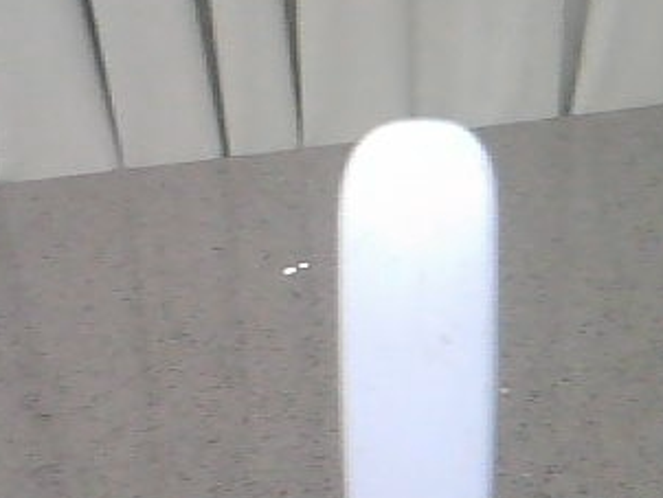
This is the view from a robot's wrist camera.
- What's the distance to pixel (x=389, y=71) from the camera position?
- 88.0 centimetres
- What's the distance to pixel (x=620, y=53) from the camera position?
- 90.6 centimetres
- What's the distance to pixel (x=58, y=496) from the camera position?
- 56.4 centimetres
